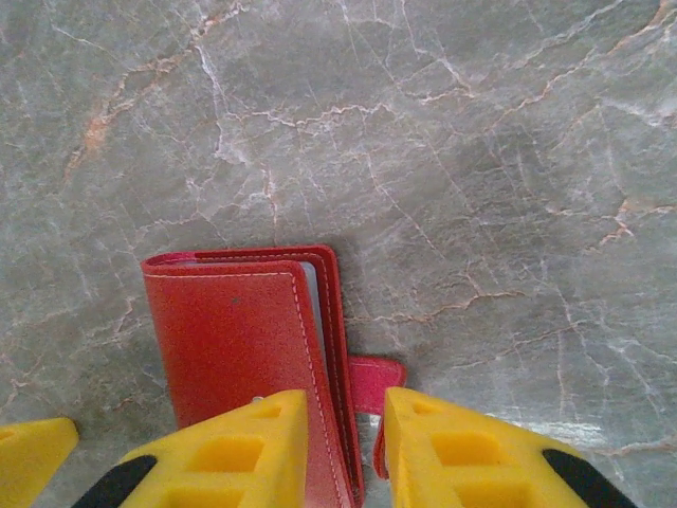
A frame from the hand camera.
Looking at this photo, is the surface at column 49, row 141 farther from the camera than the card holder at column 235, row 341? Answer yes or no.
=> yes
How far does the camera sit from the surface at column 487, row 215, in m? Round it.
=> 0.12m
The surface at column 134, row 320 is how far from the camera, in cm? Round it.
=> 18cm
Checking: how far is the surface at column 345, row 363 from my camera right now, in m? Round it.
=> 0.14m
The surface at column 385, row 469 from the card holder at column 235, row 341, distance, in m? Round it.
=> 0.07m
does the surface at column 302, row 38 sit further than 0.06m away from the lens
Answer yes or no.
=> yes
